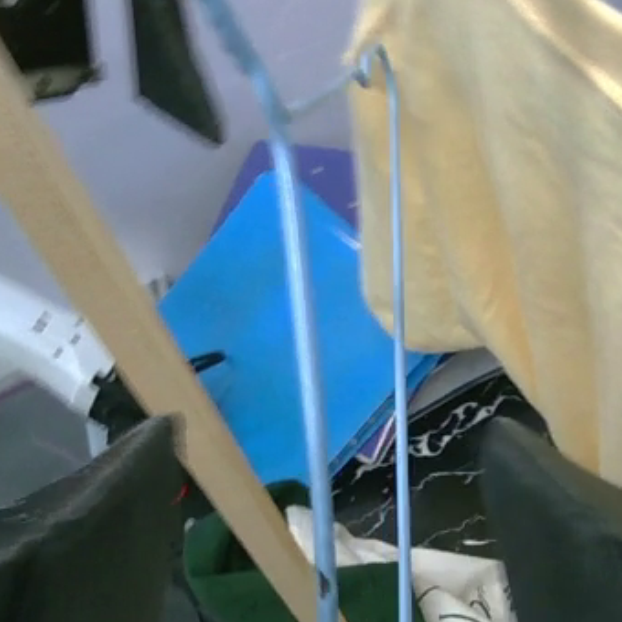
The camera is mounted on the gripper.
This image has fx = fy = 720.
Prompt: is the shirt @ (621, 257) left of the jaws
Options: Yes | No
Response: No

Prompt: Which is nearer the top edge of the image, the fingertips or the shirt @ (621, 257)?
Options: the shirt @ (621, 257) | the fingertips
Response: the shirt @ (621, 257)

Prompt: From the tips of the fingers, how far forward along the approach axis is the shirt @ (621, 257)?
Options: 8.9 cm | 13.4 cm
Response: 8.9 cm

